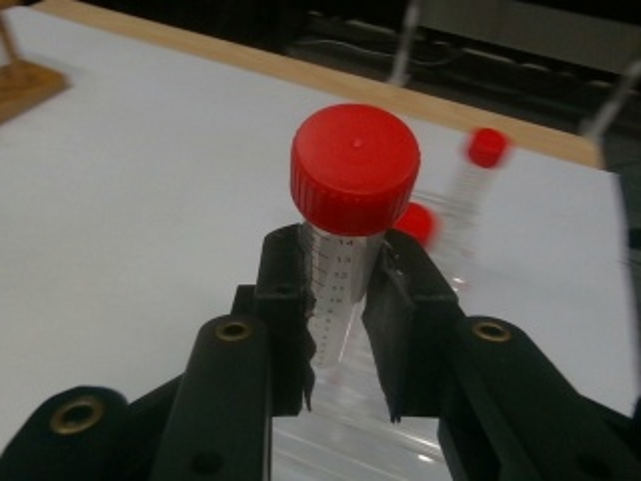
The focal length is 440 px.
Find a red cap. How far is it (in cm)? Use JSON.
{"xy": [355, 145], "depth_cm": 6.7}
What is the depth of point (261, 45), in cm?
171.8
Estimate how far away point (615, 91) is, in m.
1.412
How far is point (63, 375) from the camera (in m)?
0.250
